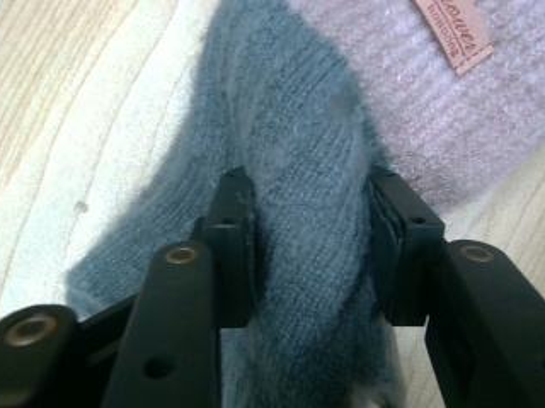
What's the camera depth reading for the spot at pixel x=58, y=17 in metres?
~0.125 m
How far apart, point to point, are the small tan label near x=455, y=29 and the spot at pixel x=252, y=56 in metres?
~0.059 m
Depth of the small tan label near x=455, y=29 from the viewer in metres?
~0.102 m
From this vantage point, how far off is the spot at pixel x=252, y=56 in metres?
~0.093 m
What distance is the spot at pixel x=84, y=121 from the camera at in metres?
~0.122 m
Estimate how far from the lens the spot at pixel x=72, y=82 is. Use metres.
~0.123 m
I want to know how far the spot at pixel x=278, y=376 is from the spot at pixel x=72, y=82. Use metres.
~0.111 m
